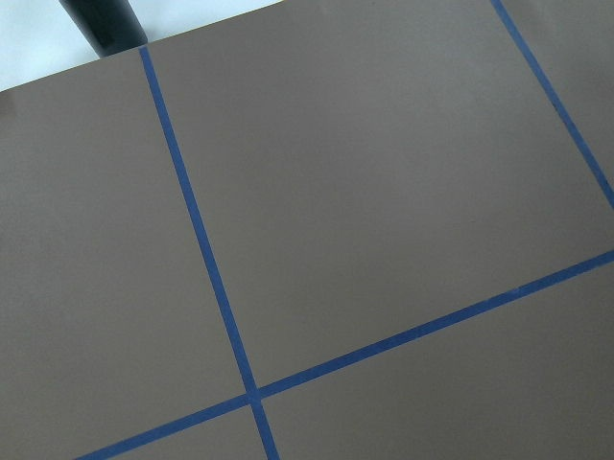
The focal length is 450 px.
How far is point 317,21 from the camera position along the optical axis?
511 mm

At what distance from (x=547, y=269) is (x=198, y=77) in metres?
0.414

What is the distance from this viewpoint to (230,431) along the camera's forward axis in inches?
15.60

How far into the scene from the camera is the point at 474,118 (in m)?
0.475

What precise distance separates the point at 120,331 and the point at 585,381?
1.413 ft

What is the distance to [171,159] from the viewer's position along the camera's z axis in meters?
0.467

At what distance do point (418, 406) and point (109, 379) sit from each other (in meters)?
0.282

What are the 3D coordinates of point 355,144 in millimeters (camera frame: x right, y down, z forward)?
(50, -93, 469)

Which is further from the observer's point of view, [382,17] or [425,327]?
[382,17]

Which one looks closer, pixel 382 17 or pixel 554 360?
pixel 554 360

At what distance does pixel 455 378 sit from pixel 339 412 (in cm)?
11.0

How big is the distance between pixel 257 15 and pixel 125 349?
389 mm

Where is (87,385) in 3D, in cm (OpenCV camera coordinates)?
(-20.2, 14.1, 40.9)

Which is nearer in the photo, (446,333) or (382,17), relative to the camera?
(446,333)

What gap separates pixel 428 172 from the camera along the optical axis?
0.460 metres

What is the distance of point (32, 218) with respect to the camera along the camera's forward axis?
1.484 feet

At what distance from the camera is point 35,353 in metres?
0.417

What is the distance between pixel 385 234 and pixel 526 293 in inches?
5.68

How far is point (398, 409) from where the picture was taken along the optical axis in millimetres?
399

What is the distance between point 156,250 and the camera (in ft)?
1.448

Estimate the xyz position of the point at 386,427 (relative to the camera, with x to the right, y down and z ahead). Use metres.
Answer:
(0.070, 0.173, 0.395)
